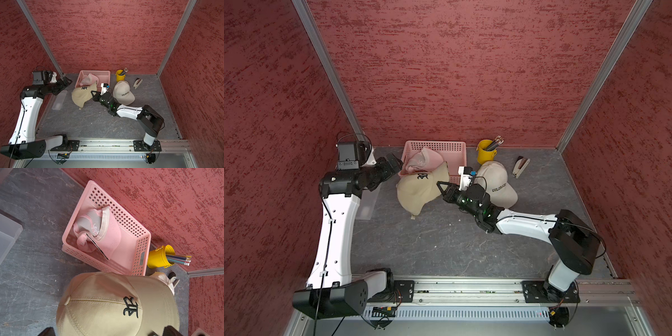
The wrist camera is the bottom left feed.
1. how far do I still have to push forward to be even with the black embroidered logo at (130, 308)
79 millimetres.
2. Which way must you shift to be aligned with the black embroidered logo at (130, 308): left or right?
Right.
